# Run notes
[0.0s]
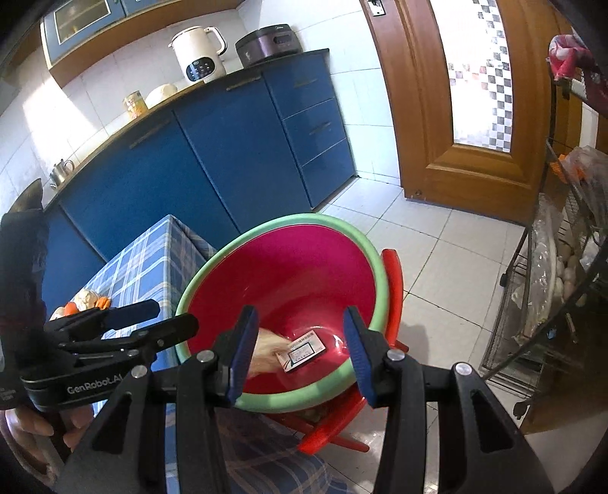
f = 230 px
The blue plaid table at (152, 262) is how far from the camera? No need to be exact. ~34 cm
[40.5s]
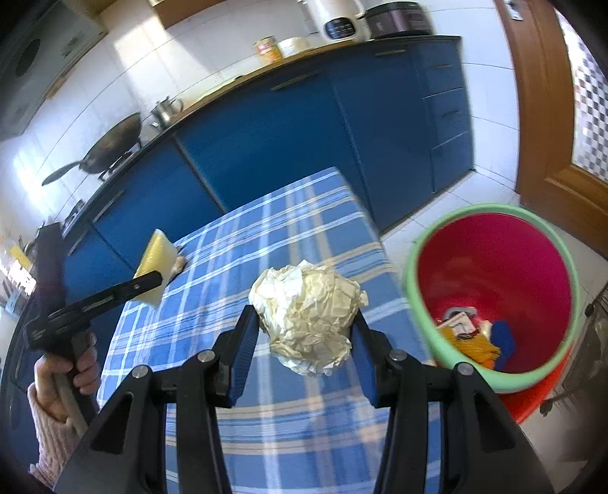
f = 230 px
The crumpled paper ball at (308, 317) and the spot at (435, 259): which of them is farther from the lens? the spot at (435, 259)
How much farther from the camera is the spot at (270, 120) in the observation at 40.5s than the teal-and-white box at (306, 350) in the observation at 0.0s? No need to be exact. 16 cm
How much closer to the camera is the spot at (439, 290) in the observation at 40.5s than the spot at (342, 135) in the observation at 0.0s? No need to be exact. 77 cm
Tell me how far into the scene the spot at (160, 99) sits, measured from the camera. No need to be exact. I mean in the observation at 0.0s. ~67 cm
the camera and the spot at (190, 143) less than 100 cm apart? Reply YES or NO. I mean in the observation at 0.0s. YES
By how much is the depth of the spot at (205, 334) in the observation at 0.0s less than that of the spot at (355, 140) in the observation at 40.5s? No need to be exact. 43 cm
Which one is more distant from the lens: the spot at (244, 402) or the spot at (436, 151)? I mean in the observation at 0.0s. the spot at (436, 151)
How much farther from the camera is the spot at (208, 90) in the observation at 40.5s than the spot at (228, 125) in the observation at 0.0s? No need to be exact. 11 cm
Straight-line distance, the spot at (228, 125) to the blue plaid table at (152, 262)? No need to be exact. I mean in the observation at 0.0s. ~60 cm
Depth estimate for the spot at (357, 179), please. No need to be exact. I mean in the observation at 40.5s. ~79 cm
